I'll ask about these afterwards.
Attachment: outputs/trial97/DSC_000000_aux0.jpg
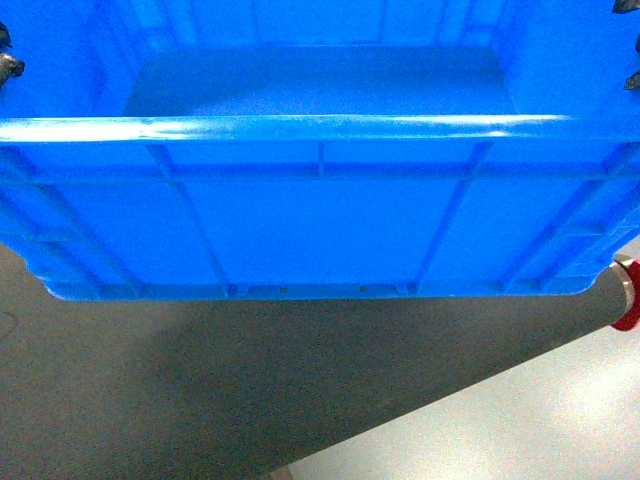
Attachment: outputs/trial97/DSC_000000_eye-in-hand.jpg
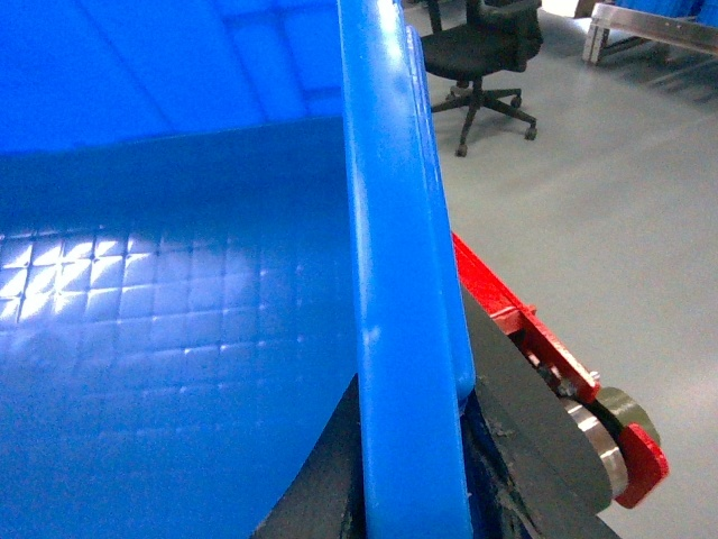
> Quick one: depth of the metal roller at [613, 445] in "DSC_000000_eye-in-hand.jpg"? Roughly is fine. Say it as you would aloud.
thirty-nine centimetres
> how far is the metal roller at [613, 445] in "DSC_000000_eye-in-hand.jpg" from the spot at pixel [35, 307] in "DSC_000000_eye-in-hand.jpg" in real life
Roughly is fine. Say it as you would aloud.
forty-five centimetres
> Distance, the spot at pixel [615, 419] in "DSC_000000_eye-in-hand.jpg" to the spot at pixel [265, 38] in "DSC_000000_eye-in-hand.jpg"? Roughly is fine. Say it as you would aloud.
forty centimetres
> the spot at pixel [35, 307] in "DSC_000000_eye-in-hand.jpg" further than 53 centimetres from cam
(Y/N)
N
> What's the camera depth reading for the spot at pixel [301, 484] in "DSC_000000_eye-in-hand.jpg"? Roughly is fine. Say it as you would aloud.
six centimetres
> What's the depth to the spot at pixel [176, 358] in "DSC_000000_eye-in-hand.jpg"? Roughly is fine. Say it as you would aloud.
twenty-four centimetres
